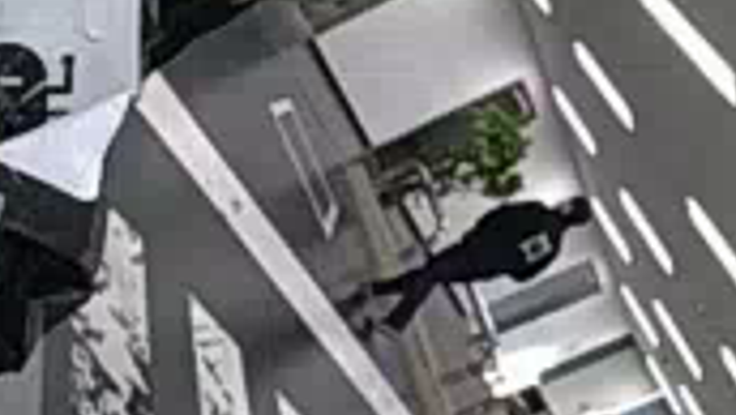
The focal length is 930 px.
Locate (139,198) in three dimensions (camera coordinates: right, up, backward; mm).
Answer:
(-838, 32, -3340)

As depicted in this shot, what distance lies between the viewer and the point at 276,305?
175.44 inches

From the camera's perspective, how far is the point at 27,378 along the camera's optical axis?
2.104 m

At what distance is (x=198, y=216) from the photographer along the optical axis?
3.954 metres

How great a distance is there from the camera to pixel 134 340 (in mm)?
2771

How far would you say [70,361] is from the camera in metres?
2.329

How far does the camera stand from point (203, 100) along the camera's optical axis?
16.446 ft

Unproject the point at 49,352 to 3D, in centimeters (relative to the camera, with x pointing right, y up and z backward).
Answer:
(-78.4, -35.7, -224.4)

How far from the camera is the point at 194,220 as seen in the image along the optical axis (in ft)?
12.751

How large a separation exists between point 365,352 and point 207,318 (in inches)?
104.38

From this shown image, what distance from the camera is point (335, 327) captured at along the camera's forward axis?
5.524 metres

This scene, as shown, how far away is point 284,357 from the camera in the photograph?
4.196 m

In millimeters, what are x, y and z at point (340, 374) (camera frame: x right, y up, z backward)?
(-162, -905, -5092)
